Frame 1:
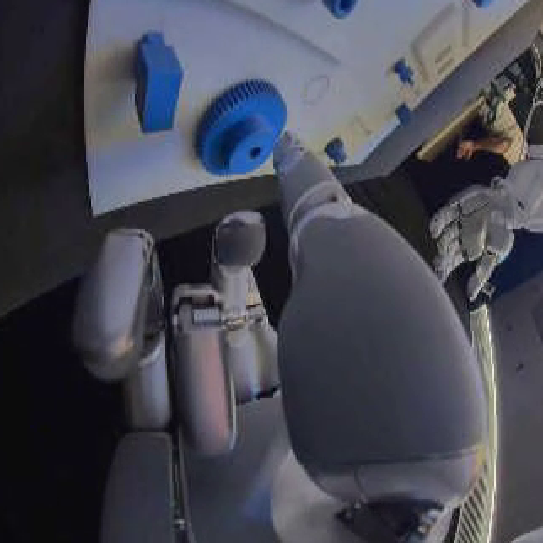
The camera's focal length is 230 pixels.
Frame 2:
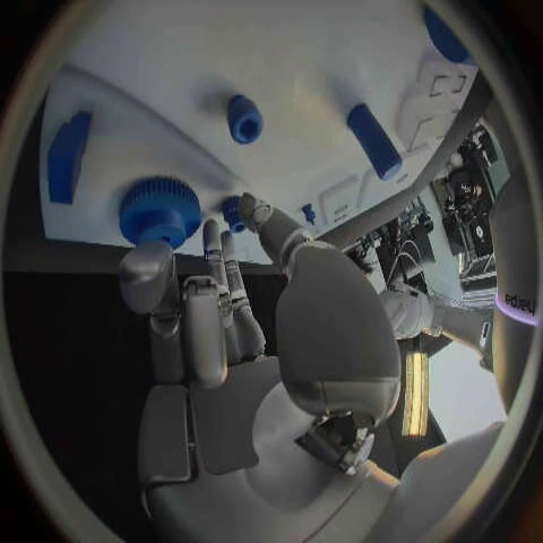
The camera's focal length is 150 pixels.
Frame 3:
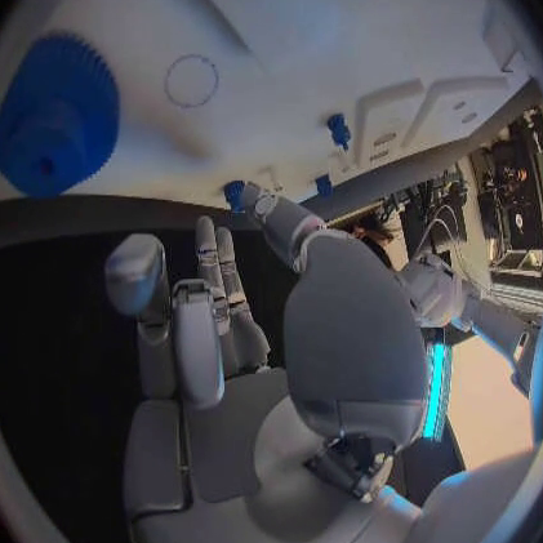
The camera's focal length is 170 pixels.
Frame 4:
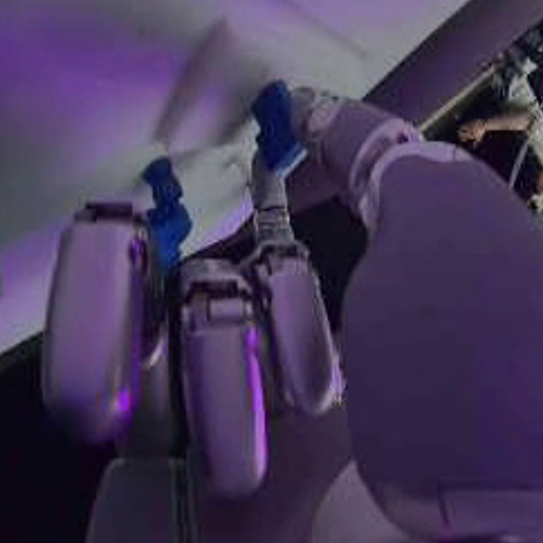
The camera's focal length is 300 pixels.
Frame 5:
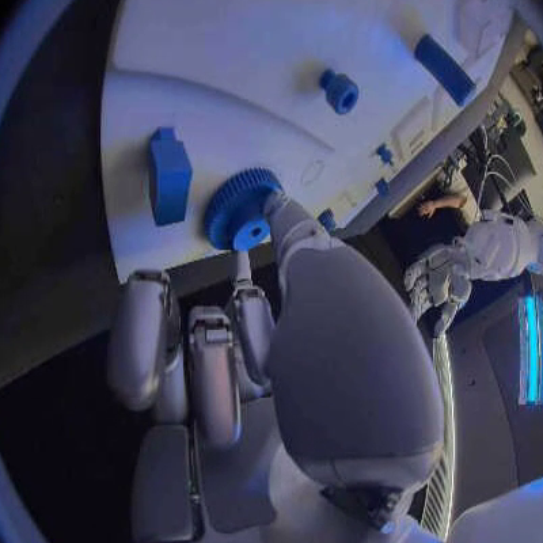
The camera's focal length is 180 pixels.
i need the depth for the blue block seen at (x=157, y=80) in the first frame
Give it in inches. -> 2.2 in
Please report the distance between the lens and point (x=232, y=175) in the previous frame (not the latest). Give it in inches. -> 8.0 in
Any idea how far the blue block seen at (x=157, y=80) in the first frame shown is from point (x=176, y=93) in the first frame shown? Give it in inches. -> 0.4 in
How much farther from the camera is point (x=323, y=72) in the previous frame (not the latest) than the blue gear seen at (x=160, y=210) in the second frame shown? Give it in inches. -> 2.3 in
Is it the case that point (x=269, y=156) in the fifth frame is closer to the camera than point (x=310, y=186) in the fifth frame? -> yes
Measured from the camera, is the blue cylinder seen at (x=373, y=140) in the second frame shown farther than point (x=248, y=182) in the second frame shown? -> no
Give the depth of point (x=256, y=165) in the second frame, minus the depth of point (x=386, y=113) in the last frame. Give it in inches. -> -1.2 in
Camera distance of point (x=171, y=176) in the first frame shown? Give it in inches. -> 5.5 in
